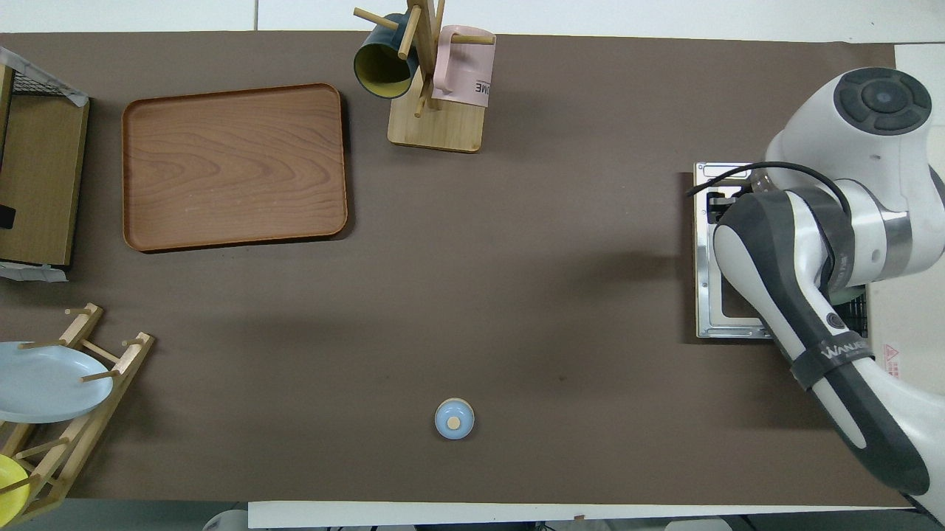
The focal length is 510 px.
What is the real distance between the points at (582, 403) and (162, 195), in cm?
78.6
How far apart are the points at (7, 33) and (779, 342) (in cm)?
126.2
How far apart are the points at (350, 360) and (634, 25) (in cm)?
76.0
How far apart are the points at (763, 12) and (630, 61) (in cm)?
25.5
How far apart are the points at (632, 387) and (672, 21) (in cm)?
63.9
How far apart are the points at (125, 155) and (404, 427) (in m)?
0.661
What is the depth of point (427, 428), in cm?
82.9
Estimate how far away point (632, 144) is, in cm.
87.7
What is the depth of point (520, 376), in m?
0.841
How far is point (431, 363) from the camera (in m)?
0.839
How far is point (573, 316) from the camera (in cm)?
84.5
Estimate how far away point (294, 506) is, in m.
0.818
